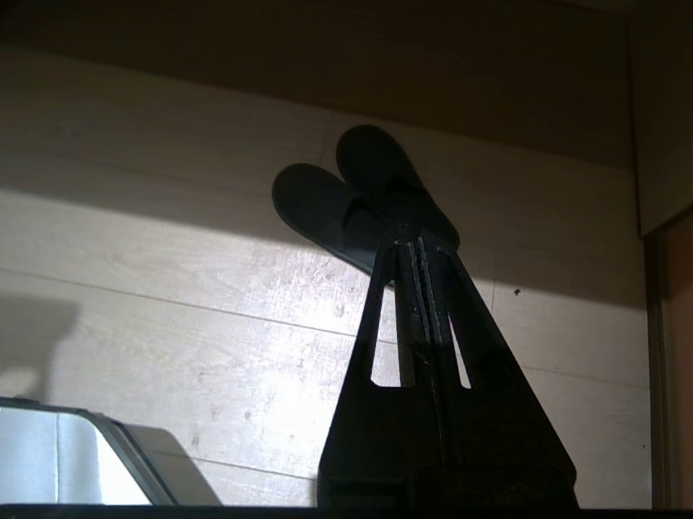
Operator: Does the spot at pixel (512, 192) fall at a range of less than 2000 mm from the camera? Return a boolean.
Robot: true
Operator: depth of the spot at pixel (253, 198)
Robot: The depth is 752 mm.
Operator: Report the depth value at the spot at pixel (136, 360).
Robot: I'd estimate 656 mm.
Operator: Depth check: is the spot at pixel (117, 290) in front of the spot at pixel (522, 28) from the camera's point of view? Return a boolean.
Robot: true
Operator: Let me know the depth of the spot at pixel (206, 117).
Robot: Depth: 801 mm.
